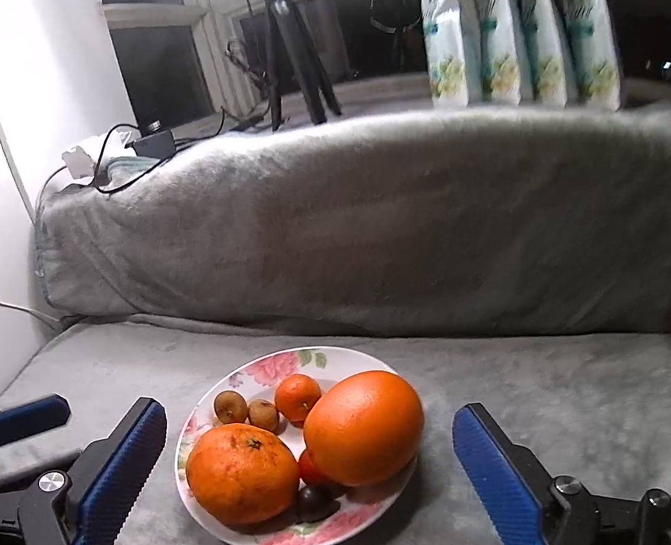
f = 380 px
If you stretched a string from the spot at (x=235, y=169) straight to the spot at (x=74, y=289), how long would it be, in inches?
Roughly 14.0 in
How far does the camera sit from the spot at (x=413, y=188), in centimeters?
Roughly 28.4 cm
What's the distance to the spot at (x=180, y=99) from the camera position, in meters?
Roughly 0.950 m
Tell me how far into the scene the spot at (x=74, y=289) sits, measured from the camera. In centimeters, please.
Roughly 46.5 cm
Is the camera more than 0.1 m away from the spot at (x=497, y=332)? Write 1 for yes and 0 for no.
1
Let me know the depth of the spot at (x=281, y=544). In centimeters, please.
Roughly 17.1 cm
